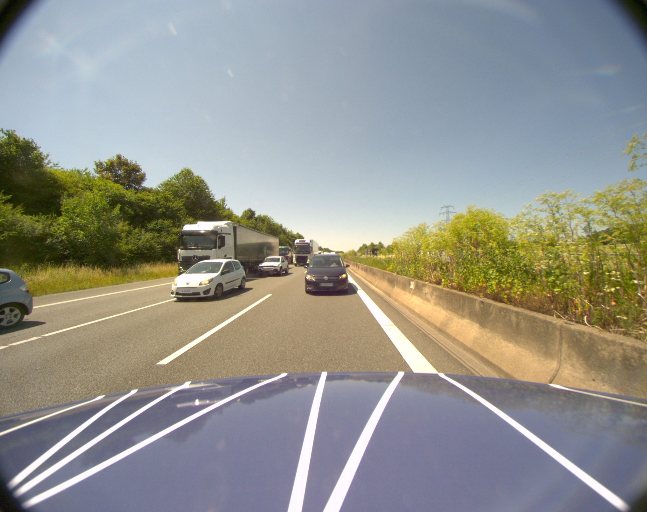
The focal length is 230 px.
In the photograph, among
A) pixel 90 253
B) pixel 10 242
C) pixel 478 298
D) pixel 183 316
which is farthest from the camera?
pixel 90 253

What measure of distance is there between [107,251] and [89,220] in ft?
7.96

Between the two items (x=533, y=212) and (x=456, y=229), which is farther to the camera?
(x=456, y=229)

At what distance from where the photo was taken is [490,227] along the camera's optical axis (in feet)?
15.2

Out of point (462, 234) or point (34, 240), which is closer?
point (462, 234)

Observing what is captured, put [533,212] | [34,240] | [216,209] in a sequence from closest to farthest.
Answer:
[533,212], [34,240], [216,209]

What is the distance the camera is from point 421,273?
624cm

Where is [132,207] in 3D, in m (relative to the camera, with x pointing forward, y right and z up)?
(23.53, -19.95, 5.28)

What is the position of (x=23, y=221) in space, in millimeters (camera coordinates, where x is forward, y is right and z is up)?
(14824, -19665, 2383)

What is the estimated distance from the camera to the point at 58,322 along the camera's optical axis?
6350 mm

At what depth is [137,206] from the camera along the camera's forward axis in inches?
955

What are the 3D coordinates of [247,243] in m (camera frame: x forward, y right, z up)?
(18.44, -6.23, 1.26)

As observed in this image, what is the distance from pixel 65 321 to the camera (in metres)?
6.40

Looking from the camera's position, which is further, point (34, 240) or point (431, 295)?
point (34, 240)

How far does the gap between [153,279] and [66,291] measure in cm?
567

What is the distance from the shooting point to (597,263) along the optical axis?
252cm

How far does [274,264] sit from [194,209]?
85.2 ft

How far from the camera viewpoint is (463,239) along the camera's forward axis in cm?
471

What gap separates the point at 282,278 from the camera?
54.7ft

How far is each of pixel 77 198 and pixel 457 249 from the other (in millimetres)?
28942

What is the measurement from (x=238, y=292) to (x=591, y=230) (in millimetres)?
11129

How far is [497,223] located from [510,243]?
1.01 meters

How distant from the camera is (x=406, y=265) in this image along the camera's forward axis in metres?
7.50
